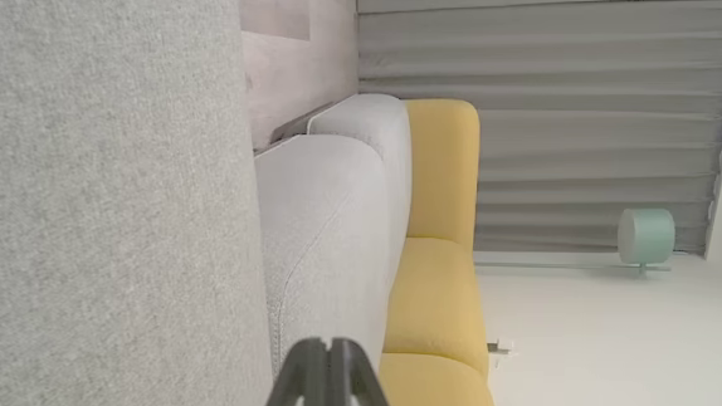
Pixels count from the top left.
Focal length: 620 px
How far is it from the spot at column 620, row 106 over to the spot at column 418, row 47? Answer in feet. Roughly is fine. Approx. 4 feet
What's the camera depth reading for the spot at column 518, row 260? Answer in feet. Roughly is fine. Approx. 11 feet
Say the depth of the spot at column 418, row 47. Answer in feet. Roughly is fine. Approx. 12 feet
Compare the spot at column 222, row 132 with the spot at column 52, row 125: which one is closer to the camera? The spot at column 52, row 125
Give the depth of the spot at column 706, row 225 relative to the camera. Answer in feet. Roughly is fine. Approx. 11 feet
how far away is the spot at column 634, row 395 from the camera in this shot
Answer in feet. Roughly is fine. Approx. 7 feet
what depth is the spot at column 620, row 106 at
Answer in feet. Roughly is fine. Approx. 11 feet
